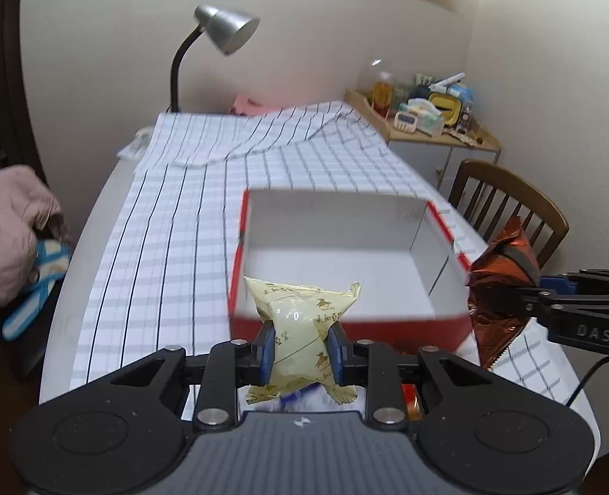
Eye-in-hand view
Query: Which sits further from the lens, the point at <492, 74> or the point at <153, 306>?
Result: That's the point at <492, 74>.
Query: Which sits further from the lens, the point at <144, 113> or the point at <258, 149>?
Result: That's the point at <144, 113>.
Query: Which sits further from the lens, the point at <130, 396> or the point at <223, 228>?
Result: That's the point at <223, 228>.
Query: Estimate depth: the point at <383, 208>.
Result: 44.9 centimeters.
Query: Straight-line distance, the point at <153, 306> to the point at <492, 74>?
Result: I get 146.5 centimeters.
